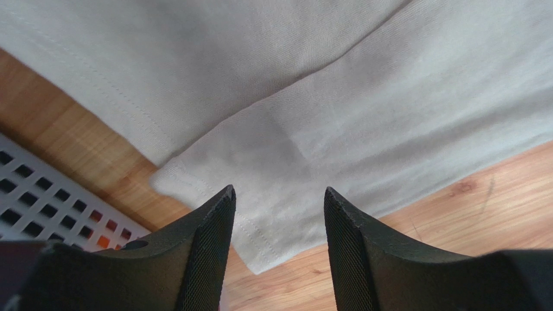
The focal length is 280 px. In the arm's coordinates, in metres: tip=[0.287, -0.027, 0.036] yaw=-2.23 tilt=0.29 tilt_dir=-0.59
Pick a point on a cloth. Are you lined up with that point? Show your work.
Cloth: at (367, 97)
Where the gripper would land: (280, 165)
Gap right in the image ≈ 0.046 m
Gap up in the image ≈ 0.044 m
Image right, in the arm's axes = (cos(yaw), sin(yaw)) = (cos(-2.23), sin(-2.23)) = (-0.612, -0.790)
Image up, in the arm's axes = (-sin(yaw), cos(yaw)) = (0.790, -0.612)
Move = gap right * image right + gap up * image up = 0.046 * (-0.612, -0.790) + 0.044 * (0.790, -0.612) = (0.007, -0.063) m
New position = tip + move = (0.287, -0.027) + (0.007, -0.063) = (0.294, -0.090) m
Length of the move = sqrt(0.007^2 + (-0.063)^2) = 0.063 m
Lined up (within 0.02 m)? 0.063 >= 0.02, so no
